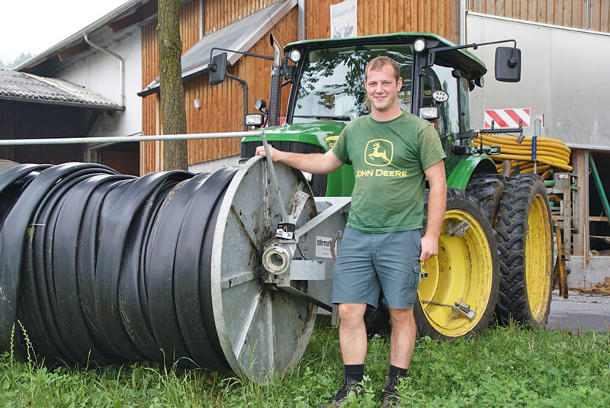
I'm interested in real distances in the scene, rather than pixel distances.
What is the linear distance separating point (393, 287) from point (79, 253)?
1.62 metres

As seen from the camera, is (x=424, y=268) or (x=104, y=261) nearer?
(x=104, y=261)

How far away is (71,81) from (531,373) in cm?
2022

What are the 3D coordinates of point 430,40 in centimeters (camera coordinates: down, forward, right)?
(-123, 520, 95)

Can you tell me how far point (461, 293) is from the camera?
5.23 m

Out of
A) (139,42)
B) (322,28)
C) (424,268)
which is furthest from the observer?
(139,42)

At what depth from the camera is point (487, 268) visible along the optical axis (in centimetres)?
516

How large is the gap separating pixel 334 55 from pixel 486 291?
2.19 m

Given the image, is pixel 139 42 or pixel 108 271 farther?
pixel 139 42

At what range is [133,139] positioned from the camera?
144 inches

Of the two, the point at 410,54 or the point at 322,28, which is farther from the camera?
the point at 322,28

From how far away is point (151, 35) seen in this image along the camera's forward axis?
17734 millimetres

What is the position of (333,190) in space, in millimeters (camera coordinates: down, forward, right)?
(-99, 4973, 206)

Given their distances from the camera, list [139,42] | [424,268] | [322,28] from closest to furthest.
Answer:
[424,268], [322,28], [139,42]

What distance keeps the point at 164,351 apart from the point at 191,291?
1.37 ft

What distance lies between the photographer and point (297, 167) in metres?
3.89

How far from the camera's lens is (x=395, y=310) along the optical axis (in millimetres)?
3578

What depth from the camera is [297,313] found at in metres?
4.04

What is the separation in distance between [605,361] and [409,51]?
8.57 feet

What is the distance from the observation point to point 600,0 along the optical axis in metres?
12.1

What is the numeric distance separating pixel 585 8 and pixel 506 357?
31.4 ft

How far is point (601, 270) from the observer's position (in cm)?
1173

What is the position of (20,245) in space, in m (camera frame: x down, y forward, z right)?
(0.22, 3.58, -1.48)
